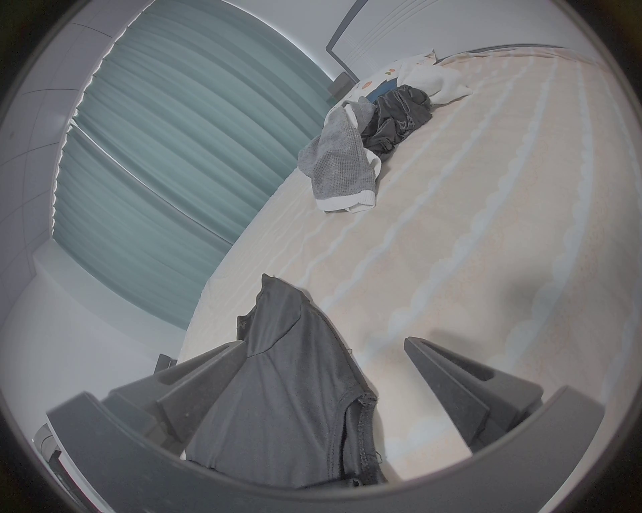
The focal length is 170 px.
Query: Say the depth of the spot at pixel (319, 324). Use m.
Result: Depth: 0.186 m.
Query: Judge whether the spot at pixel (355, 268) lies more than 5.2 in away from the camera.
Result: Yes
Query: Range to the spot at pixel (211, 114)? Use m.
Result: The camera is 0.968 m from the spot at pixel (211, 114).
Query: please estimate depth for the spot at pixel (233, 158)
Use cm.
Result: Close to 120.4 cm.
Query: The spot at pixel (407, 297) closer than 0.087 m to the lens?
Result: No
